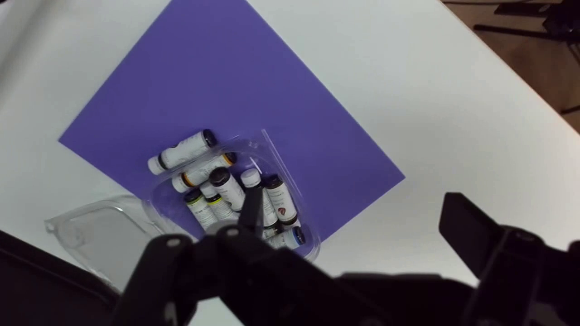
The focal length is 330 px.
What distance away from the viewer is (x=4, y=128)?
37.0cm

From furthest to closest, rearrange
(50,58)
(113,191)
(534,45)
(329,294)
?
1. (534,45)
2. (113,191)
3. (50,58)
4. (329,294)

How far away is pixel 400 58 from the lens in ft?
1.16

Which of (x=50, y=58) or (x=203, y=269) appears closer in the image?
(x=203, y=269)

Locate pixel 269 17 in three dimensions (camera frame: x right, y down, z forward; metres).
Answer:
(-0.022, -0.146, 0.329)

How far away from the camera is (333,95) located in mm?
369

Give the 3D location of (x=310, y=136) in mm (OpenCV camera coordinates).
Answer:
(22, -34, 390)

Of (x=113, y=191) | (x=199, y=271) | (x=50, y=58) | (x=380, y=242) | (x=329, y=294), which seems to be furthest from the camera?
(x=380, y=242)

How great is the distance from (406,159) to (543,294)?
1.006 ft

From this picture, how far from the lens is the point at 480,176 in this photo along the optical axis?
0.43 m

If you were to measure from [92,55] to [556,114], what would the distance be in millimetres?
522

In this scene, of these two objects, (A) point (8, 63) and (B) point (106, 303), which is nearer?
(A) point (8, 63)

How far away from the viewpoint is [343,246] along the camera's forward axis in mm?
473

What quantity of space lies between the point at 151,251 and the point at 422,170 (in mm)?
380

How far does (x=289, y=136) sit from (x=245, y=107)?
6.0cm

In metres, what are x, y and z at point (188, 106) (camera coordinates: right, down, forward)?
(-0.114, -0.065, 0.366)

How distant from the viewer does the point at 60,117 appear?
367 mm

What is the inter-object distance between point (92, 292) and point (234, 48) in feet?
1.30

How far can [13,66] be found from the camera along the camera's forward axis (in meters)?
0.34

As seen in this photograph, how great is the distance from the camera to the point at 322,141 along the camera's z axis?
1.294 ft

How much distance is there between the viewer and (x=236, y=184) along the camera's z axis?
379 millimetres

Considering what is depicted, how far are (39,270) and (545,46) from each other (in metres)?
1.60
